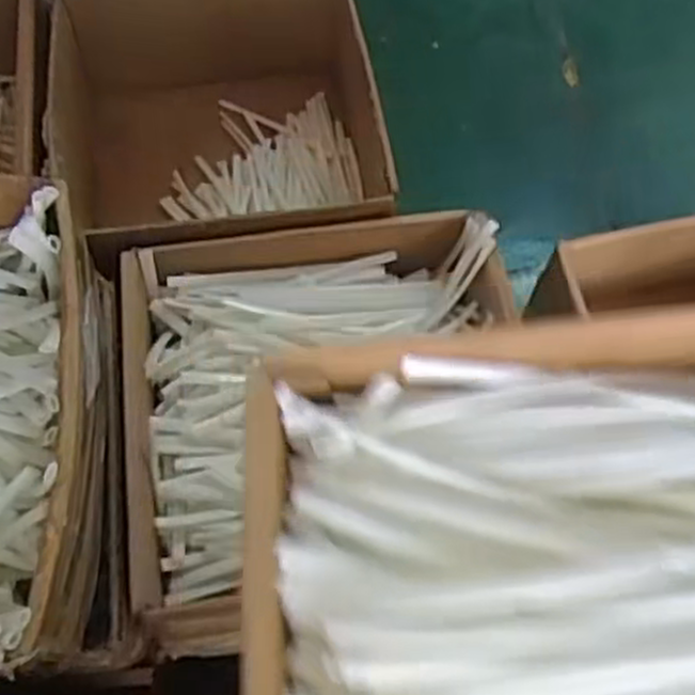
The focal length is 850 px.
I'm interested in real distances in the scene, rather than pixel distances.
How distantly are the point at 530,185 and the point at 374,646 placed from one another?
37.90 inches

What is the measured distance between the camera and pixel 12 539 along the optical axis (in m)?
0.525

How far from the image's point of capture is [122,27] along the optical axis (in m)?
0.961

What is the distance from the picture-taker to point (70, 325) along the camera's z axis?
0.529 meters

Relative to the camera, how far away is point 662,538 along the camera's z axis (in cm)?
42.0

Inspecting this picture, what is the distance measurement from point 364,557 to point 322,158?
23.74 inches

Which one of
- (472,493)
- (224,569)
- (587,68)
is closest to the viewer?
(472,493)

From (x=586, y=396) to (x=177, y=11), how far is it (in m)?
0.716

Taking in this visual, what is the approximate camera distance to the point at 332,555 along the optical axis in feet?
1.409

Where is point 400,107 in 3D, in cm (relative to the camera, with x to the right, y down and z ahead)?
(7.8, -35.3, 123.0)

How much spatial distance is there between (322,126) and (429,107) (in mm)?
316

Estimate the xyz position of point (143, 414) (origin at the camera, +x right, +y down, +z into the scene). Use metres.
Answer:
(-0.167, 0.054, 0.697)

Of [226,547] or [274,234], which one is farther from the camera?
[274,234]

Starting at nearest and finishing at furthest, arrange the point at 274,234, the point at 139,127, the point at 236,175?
the point at 274,234 → the point at 236,175 → the point at 139,127

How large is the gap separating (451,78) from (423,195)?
0.697 feet

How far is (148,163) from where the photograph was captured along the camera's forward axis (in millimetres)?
1112

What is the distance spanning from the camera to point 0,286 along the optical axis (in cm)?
59.9

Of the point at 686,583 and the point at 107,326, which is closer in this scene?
the point at 686,583

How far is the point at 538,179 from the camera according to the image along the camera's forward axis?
125.0cm

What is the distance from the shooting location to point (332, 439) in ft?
1.528

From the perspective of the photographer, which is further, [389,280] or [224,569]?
[389,280]

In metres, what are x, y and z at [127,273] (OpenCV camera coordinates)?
(-0.192, -0.065, 0.737)

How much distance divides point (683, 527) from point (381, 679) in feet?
0.534
